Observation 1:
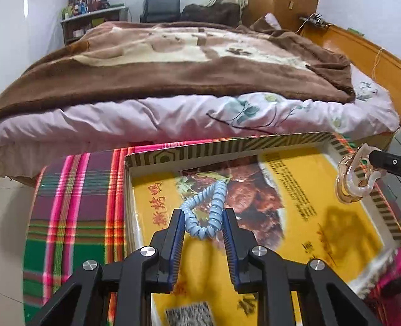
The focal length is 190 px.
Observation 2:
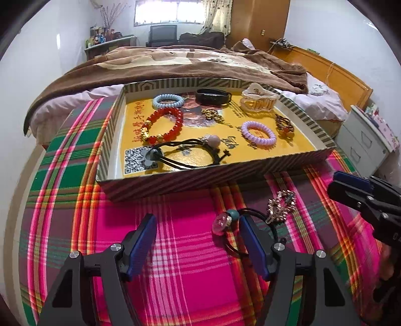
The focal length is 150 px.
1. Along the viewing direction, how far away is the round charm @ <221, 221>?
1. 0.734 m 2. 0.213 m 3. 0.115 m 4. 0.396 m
3
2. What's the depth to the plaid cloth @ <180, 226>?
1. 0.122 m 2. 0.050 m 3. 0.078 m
1
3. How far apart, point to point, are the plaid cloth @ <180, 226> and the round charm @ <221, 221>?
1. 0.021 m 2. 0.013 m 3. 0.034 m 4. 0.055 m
3
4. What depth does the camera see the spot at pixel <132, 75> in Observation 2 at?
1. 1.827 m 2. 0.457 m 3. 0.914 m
2
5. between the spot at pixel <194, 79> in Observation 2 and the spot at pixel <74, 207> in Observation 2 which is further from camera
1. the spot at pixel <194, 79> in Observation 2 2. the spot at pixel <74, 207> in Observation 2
1
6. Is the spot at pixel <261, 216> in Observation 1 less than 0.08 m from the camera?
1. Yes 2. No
2
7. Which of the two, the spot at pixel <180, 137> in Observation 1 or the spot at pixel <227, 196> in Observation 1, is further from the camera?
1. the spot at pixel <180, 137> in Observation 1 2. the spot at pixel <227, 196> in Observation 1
1
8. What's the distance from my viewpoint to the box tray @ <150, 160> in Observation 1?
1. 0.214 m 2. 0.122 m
1
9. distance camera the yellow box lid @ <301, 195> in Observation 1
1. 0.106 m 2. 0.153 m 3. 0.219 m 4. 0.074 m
3
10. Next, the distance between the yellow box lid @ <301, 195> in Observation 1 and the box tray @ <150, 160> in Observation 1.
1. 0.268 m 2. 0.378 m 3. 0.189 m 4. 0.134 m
3
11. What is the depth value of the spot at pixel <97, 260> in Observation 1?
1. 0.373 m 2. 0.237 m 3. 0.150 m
3
